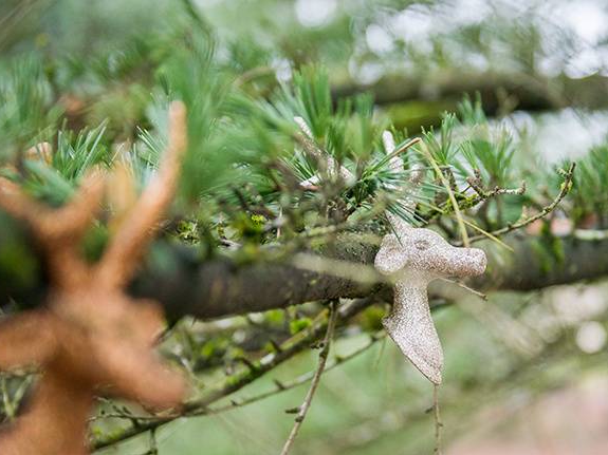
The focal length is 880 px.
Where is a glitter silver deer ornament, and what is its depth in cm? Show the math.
Position in the image: (417, 275)
Edges: (387, 131), (429, 380)
Size in the image = √((429 - 387)² + (380 - 131)²) = 253 px
Physical size ≈ 11.1 cm
Distance = focal length · physical size / size in the image = 880 · 11.1 / 253 = 38.6 cm
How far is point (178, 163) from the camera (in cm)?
29.1
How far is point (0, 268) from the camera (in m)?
0.275
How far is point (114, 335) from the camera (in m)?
0.275
